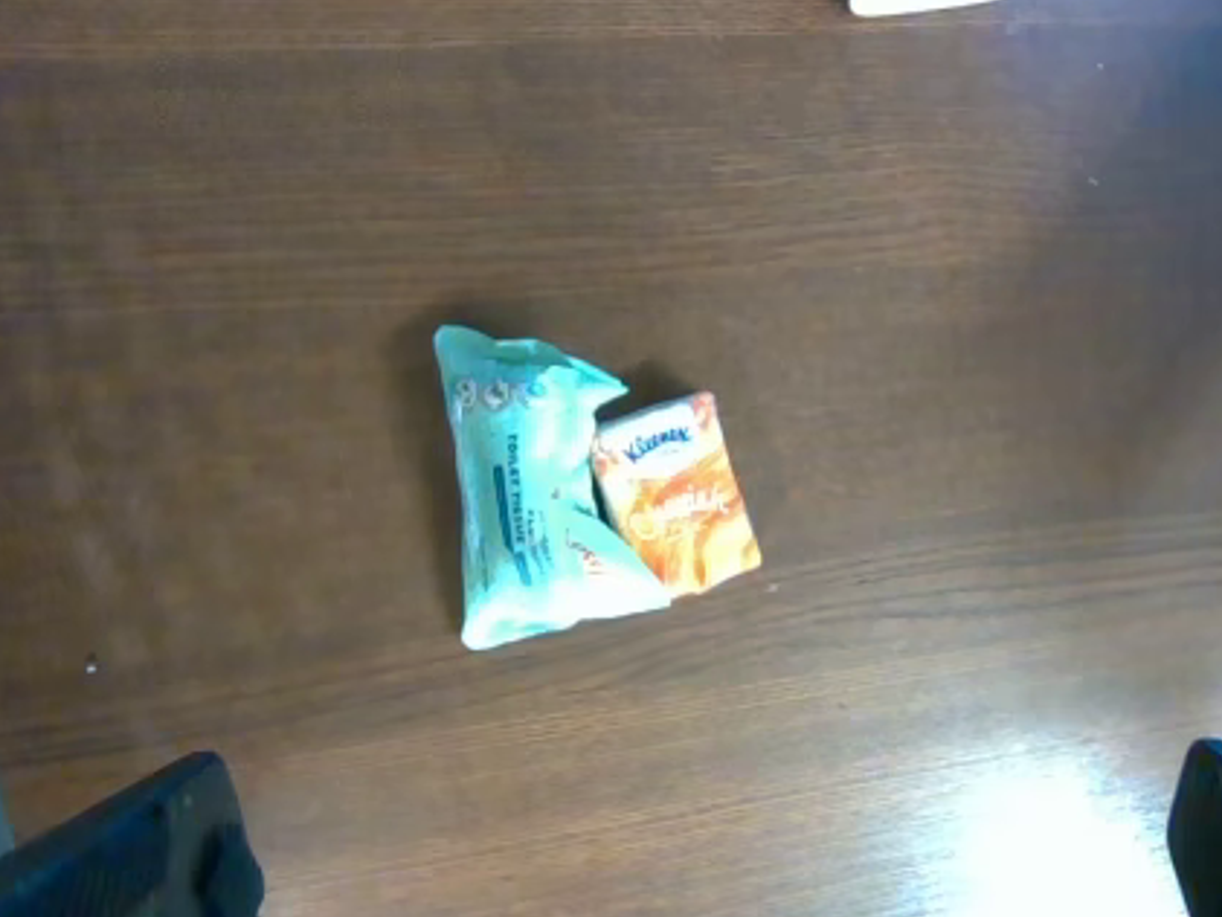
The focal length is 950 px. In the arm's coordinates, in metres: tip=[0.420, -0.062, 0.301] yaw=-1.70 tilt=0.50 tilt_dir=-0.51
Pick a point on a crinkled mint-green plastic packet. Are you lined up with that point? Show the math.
Crinkled mint-green plastic packet: at (552, 570)
Spot straight below the gripper: (570, 557)
Offset right in the picture ≈ -0.006 m
Offset up in the picture ≈ -0.005 m
Picture right, in the arm's axes = (cos(yaw), sin(yaw)) = (cos(-1.70), sin(-1.70)) = (-0.129, -0.992)
Picture up, in the arm's axes = (-sin(yaw), cos(yaw)) = (0.992, -0.129)
Move = offset right × picture right + offset up × picture up = -0.006 × (-0.129, -0.992) + (-0.005) × (0.992, -0.129) = (-0.004, 0.007) m
Target = tip + move = (0.420, -0.062) + (-0.004, 0.007) = (0.416, -0.055) m
Length of the move = √((-0.004)² + 0.007²) = 0.008 m
Lined up (within 0.02 m)? 0.008 < 0.02, so yes
